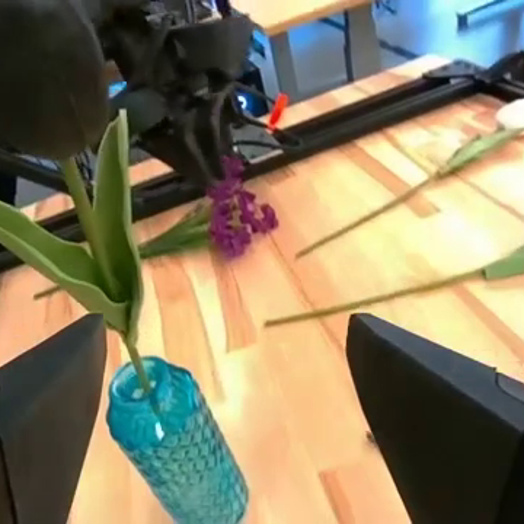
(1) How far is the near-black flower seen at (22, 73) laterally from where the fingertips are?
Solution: 4.4cm left
